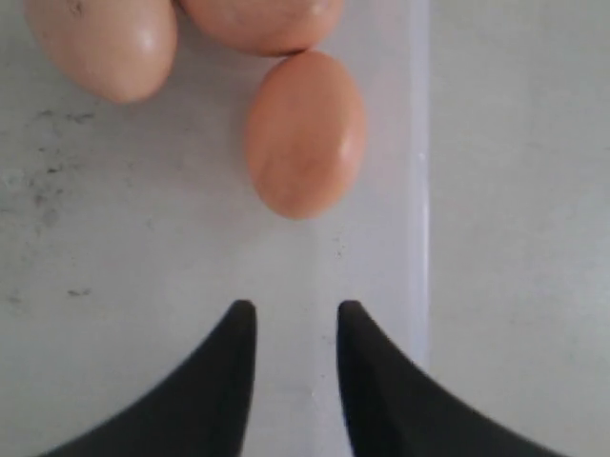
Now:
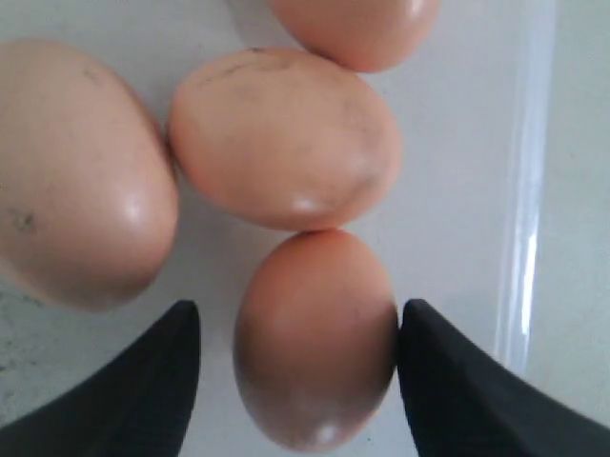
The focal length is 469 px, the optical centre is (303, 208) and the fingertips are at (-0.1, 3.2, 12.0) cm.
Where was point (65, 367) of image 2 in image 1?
[100, 171]
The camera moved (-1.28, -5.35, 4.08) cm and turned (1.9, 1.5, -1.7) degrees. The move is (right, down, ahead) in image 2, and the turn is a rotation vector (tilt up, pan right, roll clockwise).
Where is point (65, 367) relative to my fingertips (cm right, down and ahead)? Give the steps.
Same point in image 1: (100, 171)
Lens distortion: small
Corrected for the turn = (100, 171) rotated by (-1.9, -1.5, 1.7) degrees = (87, 180)
Shift in y = 180 − 367 = -187 px
Pixels from centre = 180 − 208 = -28 px
Depth = (focal length × move down − pixels from centre × move ahead) / shift = (469 × (-5.35) − (-28) × 4.08) / (-187) = (-2509.15 − (-114.24)) / (-187) = -2394.91 / (-187) = 12.8 cm
Right of the camera = (x − centre x) × depth / focal length = (65 − 303) × 12.8 / 469 = -6.5 cm
Down from the camera = (y − centre y) × depth / focal length = (367 − 208) × 12.8 / 469 = 4.3 cm
From the fingertips = (right, down, depth) − fingertips = (-6.5, 4.3, 12.8) − (-0.1, 3.2, 12.0) = (-6.4, 1.1, 0.8) cm
Would the fingertips close on that exact spot? no
